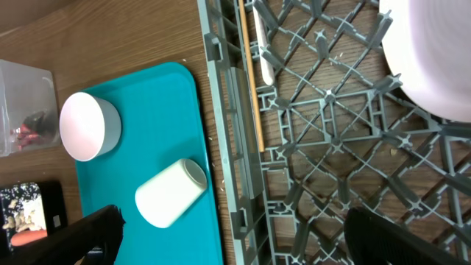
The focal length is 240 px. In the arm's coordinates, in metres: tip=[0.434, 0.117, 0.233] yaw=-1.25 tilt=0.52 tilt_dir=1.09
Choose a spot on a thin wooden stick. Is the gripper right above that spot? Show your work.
Thin wooden stick: pixel (252, 81)
Spot straight below the gripper: (300, 149)
Error right in the image ≈ -0.063 m
Error up in the image ≈ 0.087 m
Image right, in the arm's axes = (cos(yaw), sin(yaw)) = (cos(-1.25), sin(-1.25)) = (0.315, -0.949)
Image up, in the arm's axes = (-sin(yaw), cos(yaw)) = (0.949, 0.315)
Move = error right × image right + error up × image up = -0.063 × (0.315, -0.949) + 0.087 × (0.949, 0.315) = (0.063, 0.087) m
Target = tip + move = (0.434, 0.117) + (0.063, 0.087) = (0.497, 0.204) m
Length of the move = √(0.063² + 0.087²) = 0.107 m
Lined up (within 0.02 m)? 0.107 ≥ 0.02, so no
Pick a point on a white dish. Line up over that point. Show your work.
White dish: pixel (435, 59)
Spot straight below the gripper: (300, 149)
Error right in the image ≈ 0.118 m
Error up in the image ≈ 0.092 m
Image right, in the arm's axes = (cos(yaw), sin(yaw)) = (cos(-1.25), sin(-1.25)) = (0.315, -0.949)
Image up, in the arm's axes = (-sin(yaw), cos(yaw)) = (0.949, 0.315)
Move = error right × image right + error up × image up = 0.118 × (0.315, -0.949) + 0.092 × (0.949, 0.315) = (0.124, -0.083) m
Target = tip + move = (0.434, 0.117) + (0.124, -0.083) = (0.558, 0.034) m
Length of the move = √(0.124² + (-0.083)²) = 0.149 m
Lined up before moving (within 0.02 m)? 0.149 ≥ 0.02, so no
